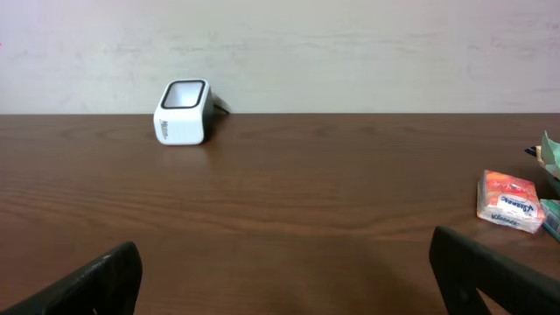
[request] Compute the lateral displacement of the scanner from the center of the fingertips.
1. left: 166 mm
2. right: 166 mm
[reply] 1
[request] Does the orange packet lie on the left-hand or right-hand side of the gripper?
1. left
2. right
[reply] 2
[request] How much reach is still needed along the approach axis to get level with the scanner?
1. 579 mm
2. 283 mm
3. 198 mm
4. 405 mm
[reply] 4
